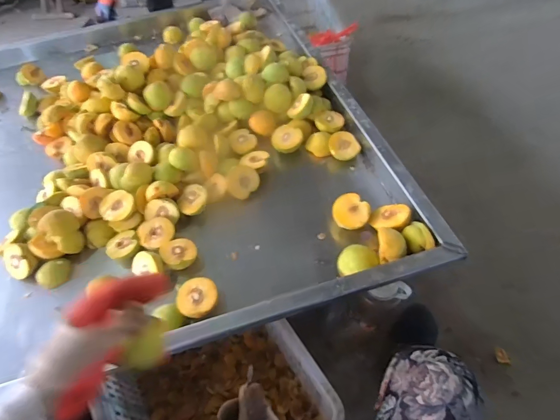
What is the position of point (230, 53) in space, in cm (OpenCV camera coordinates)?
(-12.2, -38.6, 86.8)

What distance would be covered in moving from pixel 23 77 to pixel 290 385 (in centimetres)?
109.5

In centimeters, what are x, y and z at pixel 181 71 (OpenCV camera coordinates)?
(-23.7, -33.3, 83.9)

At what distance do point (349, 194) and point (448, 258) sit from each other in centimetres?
18.6

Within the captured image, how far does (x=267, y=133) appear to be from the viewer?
0.77 m

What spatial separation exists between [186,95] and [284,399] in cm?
71.1

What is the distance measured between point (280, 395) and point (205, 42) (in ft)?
2.75

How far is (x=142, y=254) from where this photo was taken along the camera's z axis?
1.865 feet

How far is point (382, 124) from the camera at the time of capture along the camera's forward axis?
1419 millimetres

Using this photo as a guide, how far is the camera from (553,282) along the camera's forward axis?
1012mm

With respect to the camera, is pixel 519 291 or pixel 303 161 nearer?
pixel 303 161

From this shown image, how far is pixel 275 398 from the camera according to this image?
0.77 metres

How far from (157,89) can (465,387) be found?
0.77 meters

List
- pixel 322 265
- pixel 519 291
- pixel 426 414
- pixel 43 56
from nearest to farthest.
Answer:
pixel 426 414 < pixel 322 265 < pixel 519 291 < pixel 43 56

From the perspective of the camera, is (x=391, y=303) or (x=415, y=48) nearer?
(x=391, y=303)

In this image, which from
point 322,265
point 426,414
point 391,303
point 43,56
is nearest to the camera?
point 426,414

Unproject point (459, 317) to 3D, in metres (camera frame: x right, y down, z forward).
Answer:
(0.442, 0.266, 0.887)

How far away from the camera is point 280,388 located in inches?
30.58

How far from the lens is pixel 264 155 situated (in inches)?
28.33

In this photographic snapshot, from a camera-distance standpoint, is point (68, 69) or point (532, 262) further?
point (68, 69)

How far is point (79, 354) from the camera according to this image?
0.33 meters

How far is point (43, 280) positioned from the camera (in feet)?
1.91

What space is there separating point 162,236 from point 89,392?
0.30 metres
